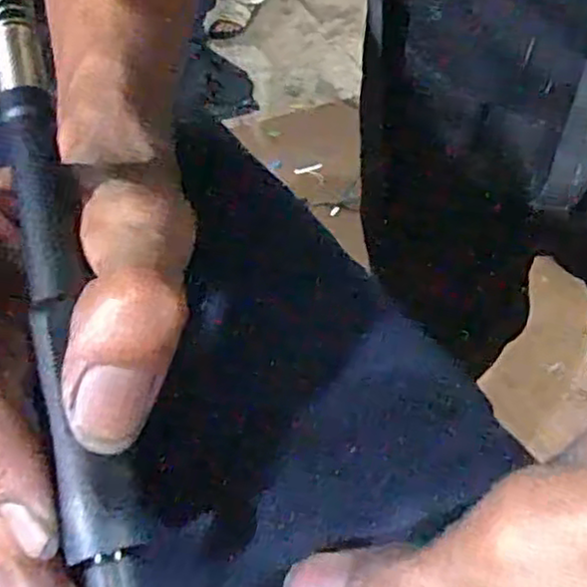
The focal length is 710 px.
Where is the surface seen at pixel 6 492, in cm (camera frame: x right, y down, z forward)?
(-6.0, 4.2, 15.3)

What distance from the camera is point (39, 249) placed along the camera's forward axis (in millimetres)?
178

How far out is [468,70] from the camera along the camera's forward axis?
1.490 ft

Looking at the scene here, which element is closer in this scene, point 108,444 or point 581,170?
point 108,444

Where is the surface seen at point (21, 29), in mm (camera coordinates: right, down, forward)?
(-77, -75, 201)

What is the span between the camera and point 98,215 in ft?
0.590

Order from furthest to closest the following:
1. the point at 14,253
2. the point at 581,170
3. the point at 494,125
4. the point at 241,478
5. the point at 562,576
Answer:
the point at 494,125, the point at 581,170, the point at 241,478, the point at 14,253, the point at 562,576

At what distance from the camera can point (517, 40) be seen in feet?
1.411

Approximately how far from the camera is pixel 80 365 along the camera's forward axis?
15.4 cm

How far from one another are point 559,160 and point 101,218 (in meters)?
0.313

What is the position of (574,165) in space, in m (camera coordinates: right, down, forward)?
(0.164, -0.075, 0.406)

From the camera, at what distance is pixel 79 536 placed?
0.156 metres

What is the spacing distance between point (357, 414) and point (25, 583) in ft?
0.317

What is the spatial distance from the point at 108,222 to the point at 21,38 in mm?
66

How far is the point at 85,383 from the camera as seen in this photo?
153 millimetres

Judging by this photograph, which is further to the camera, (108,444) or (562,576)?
(108,444)

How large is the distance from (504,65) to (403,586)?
377mm

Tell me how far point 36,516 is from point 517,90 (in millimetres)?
390

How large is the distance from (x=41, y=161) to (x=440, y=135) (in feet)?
1.122

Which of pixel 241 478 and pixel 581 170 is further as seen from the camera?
pixel 581 170

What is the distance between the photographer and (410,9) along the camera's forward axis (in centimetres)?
45.5

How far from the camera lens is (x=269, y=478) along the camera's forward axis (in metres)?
0.200

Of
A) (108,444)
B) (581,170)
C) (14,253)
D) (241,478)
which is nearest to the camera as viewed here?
(108,444)
